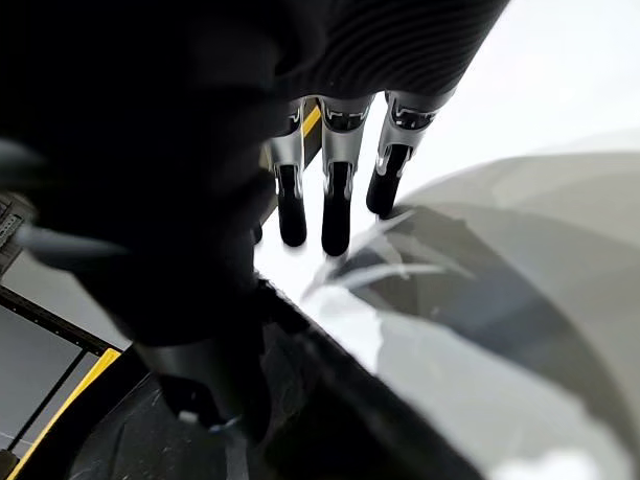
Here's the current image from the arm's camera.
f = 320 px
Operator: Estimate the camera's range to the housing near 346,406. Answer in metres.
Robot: 0.076 m from the camera.
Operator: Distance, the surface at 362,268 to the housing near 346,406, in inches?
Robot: About 2.1 in.
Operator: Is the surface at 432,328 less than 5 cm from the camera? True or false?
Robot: false
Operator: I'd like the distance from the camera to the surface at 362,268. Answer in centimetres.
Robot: The surface at 362,268 sits about 12.0 cm away.
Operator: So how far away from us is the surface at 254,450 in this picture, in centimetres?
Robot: The depth is 7.5 cm.
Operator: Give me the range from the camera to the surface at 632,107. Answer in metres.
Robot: Roughly 0.100 m.
